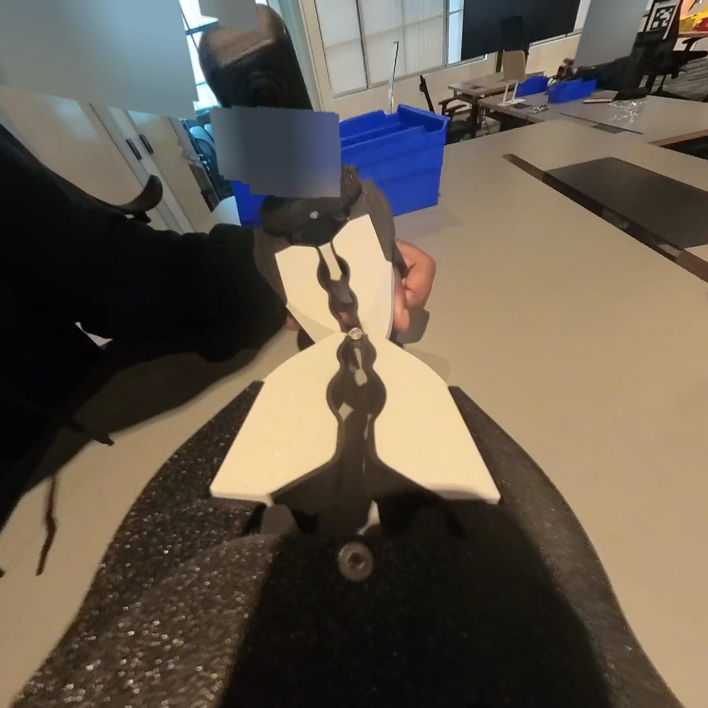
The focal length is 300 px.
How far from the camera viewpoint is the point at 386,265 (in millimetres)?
164

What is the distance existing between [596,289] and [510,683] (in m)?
0.31

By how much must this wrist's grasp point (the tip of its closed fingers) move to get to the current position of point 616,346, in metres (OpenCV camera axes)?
(0.188, 0.005, 0.069)

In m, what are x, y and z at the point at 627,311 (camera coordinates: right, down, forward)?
(0.214, -0.033, 0.233)

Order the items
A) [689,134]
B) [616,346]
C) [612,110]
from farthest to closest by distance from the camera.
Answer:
[612,110] → [689,134] → [616,346]

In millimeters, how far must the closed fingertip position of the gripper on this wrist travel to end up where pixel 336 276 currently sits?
85

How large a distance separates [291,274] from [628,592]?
222 mm

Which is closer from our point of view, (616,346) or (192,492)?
(192,492)

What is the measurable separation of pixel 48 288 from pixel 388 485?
1.242 ft

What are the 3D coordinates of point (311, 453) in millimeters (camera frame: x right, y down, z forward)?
(-10, 24, 71)

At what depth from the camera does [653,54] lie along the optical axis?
2763 millimetres

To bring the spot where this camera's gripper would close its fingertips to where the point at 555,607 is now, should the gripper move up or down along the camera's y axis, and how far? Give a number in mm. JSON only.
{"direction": "down", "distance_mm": 48}

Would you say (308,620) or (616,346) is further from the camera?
(616,346)

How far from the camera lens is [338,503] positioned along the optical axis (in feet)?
0.57

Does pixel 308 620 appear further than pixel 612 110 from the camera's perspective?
No

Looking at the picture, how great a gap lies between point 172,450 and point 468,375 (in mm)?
230

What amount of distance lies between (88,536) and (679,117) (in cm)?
306.2

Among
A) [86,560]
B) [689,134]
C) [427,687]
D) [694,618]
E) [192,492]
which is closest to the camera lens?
[427,687]

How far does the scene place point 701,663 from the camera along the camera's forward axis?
0.11 m

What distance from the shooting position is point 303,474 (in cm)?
6.6

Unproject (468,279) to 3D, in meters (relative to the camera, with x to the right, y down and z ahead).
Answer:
(0.116, -0.075, 0.301)

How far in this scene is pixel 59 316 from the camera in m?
0.30

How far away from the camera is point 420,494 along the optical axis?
0.06m

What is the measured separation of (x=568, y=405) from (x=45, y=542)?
0.35 m

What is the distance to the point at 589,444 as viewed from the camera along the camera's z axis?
171 millimetres

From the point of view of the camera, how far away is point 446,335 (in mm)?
253

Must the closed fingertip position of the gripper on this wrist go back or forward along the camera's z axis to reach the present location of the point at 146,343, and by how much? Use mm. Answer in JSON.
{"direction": "forward", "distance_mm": 194}
